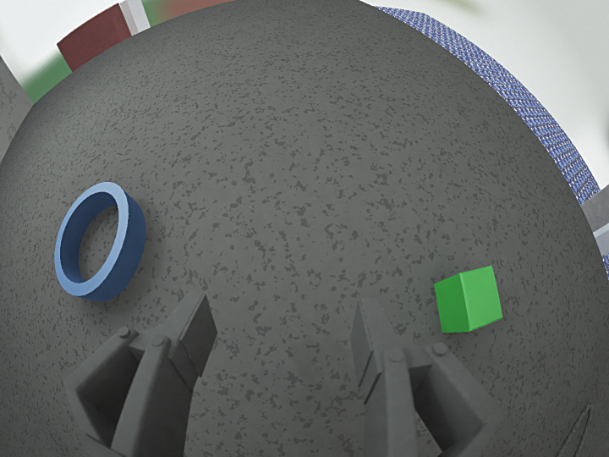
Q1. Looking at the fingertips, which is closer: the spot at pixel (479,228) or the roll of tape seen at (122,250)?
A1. The roll of tape seen at (122,250).

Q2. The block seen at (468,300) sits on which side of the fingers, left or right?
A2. Right.

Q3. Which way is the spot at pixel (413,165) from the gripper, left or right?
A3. Right.

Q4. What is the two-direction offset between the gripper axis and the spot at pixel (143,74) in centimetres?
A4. 25.0 cm left and 18.7 cm up.

